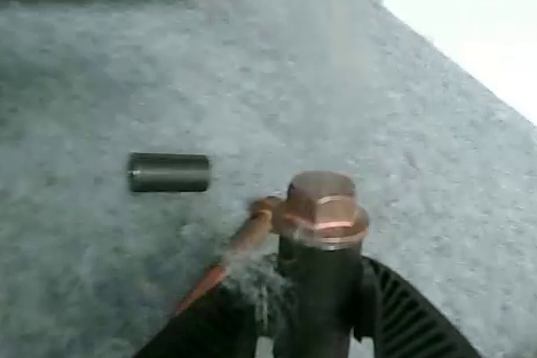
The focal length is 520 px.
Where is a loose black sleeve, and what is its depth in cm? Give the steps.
Location: (170, 174)
Edges: (169, 153), (169, 192)
Apparent size = 192 - 153 = 39 px
Actual size ≈ 1.7 cm
Depth = focal length · actual size / apparent size = 520 · 1.7 / 39 = 22.7 cm
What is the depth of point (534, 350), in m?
0.266
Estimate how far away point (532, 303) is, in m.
0.289
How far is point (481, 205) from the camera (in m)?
0.329
